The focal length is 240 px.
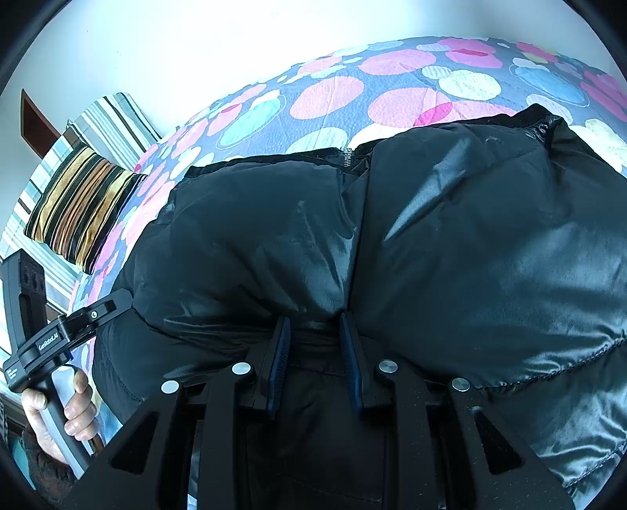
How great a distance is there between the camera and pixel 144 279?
0.149m

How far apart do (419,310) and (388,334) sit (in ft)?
0.058

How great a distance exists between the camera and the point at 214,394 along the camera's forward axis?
0.202 ft

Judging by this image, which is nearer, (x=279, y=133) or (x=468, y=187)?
(x=468, y=187)

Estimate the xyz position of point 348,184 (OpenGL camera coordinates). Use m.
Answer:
(0.019, 0.047, -0.140)

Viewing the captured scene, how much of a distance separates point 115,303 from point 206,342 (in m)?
0.103

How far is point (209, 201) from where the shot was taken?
0.495 ft

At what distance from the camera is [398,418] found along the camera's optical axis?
5.3cm

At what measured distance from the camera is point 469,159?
101 mm

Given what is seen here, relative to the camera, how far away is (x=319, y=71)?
0.415 meters

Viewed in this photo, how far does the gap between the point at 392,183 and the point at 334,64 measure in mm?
510

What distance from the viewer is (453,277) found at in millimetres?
89

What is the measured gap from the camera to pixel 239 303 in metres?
0.123

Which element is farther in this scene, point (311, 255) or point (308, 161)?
point (308, 161)

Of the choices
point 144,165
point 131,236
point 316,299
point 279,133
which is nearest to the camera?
point 316,299

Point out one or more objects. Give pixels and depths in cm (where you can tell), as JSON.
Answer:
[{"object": "striped cushion", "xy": [78, 207]}, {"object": "jacket", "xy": [450, 243], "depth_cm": 9.4}]

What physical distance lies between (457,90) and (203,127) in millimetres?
637

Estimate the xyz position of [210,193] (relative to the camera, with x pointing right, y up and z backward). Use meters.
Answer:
(-0.077, 0.049, -0.156)
